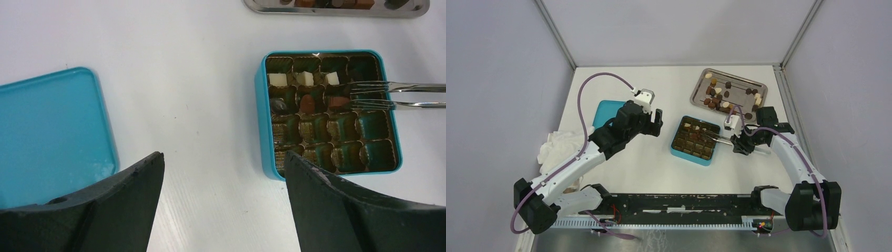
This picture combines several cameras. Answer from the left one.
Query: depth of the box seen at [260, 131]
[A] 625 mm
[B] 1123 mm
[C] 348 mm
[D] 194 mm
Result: C
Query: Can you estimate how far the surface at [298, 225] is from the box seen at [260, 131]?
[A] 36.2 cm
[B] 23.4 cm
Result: B
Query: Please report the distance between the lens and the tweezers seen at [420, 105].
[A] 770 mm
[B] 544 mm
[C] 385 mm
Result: C
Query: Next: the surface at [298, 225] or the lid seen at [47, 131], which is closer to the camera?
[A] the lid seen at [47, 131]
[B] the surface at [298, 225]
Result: B
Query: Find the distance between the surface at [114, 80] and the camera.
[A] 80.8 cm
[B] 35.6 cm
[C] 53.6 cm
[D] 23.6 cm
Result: B
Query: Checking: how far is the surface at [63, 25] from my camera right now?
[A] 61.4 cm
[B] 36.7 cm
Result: B
